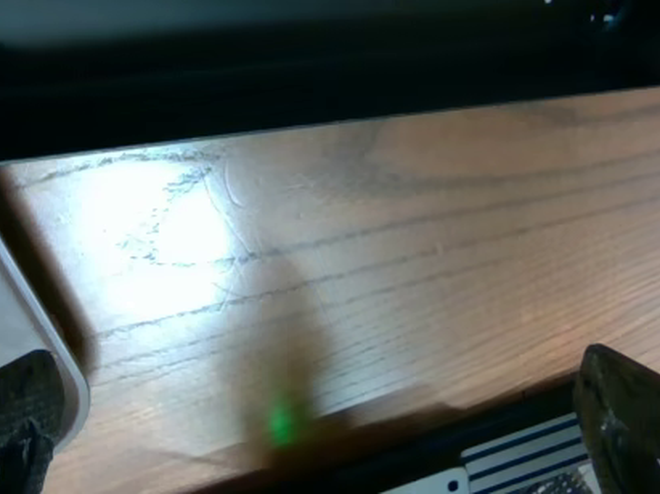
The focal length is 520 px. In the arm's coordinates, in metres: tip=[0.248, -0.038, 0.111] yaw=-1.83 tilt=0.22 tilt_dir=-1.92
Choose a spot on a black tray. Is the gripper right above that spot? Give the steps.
Black tray: pixel (26, 36)
Going straight down, the gripper lands at: (239, 154)
Offset right in the image ≈ -0.068 m
Offset up in the image ≈ 0.048 m
Image right, in the arm's axes = (cos(yaw), sin(yaw)) = (cos(-1.83), sin(-1.83)) = (-0.256, -0.967)
Image up, in the arm's axes = (-sin(yaw), cos(yaw)) = (0.967, -0.256)
Move = offset right × image right + offset up × image up = -0.068 × (-0.256, -0.967) + 0.048 × (0.967, -0.256) = (0.064, 0.053) m
Goal = tip + move = (0.248, -0.038) + (0.064, 0.053) = (0.312, 0.015) m
Length of the move = √(0.064² + 0.053²) = 0.083 m
Lined up (within 0.02 m)? 0.083 ≥ 0.02, so no
